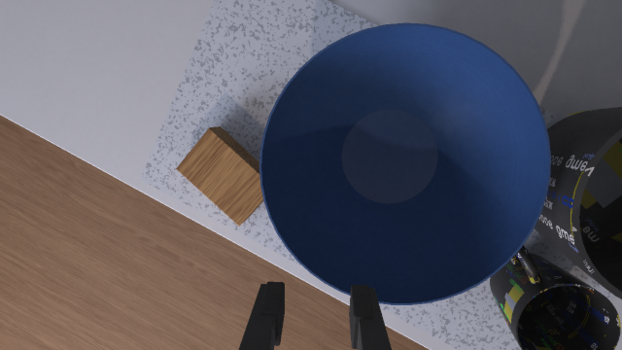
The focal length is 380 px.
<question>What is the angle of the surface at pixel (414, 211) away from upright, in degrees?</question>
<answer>44 deg</answer>
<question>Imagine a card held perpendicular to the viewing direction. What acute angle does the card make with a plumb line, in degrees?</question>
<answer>78 deg</answer>
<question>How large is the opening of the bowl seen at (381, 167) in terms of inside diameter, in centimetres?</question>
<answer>22.1 cm</answer>
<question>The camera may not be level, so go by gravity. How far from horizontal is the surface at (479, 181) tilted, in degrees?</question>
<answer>54 deg</answer>
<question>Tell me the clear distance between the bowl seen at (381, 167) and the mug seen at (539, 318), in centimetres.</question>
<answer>2.5 cm</answer>
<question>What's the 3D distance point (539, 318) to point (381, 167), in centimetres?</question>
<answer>22.7 cm</answer>
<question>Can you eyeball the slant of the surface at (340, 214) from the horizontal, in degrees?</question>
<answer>50 deg</answer>
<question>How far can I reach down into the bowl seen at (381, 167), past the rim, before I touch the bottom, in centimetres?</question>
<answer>10.5 cm</answer>
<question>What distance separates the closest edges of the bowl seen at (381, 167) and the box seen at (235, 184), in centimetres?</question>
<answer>3.6 cm</answer>
